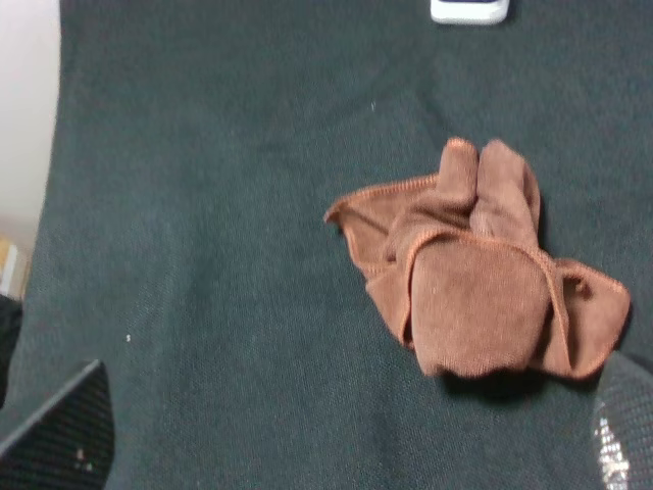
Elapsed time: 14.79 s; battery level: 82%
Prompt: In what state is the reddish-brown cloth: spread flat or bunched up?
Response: Bunched up

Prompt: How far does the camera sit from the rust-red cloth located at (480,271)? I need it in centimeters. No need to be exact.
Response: Roughly 34 cm

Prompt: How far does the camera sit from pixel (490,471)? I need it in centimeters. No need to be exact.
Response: Roughly 33 cm

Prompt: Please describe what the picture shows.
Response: A reddish-brown cloth with stitched edges lies on a dark fabric surface, with parts of a gripper visible at the lower corners and a white object partly visible at the top edge.

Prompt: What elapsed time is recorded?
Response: 14.79 s

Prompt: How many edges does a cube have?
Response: A cube has twelve edges.

